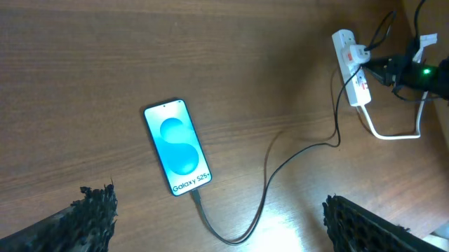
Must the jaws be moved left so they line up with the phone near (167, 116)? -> Yes
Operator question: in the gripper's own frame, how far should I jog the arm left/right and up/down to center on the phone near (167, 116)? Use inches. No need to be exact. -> Left: 4 inches; down: 3 inches
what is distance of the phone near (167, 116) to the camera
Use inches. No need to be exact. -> 16 inches
